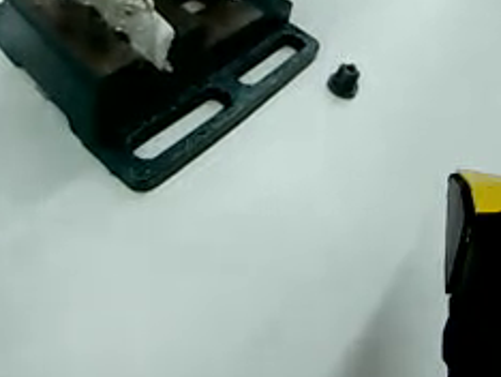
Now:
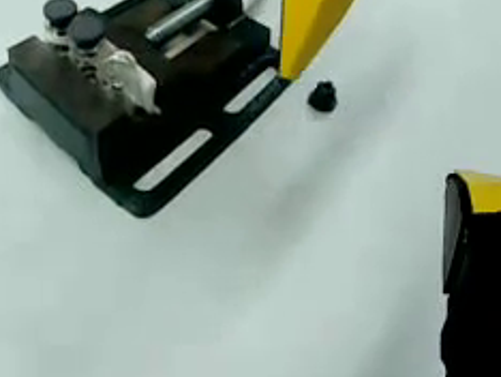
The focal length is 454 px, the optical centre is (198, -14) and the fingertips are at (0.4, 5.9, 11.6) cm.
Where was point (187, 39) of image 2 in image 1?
[201, 2]
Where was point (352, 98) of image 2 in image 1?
[371, 88]
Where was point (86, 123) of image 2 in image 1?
[86, 69]
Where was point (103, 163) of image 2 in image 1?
[100, 121]
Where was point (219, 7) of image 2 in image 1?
out of view
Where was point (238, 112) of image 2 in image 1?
[254, 85]
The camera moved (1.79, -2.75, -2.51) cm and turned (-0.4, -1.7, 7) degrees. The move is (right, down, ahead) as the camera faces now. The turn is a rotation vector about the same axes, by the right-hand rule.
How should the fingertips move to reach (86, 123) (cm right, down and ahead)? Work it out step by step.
Same point in image 1: (86, 69)
Lens distortion: too large to triangulate
Depth by eye: about 19.2 cm
Right of the camera: about -5.0 cm
Down from the camera: about 6.1 cm
Offset = (right, down, depth) - fingertips = (-5.0, 6.1, 19.2) - (0.4, 5.9, 11.6) = (-5.4, 0.2, 7.6) cm
Is that point where the fingertips would close? no
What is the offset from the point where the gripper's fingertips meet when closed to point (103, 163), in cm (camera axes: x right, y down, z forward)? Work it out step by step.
Same point in image 1: (100, 121)
Lens distortion: too large to triangulate
Depth by eye: about 19.8 cm
Right of the camera: about -4.4 cm
Down from the camera: about 8.3 cm
Offset = (right, down, depth) - fingertips = (-4.4, 8.3, 19.8) - (0.4, 5.9, 11.6) = (-4.8, 2.4, 8.2) cm
Is that point where the fingertips would close? no
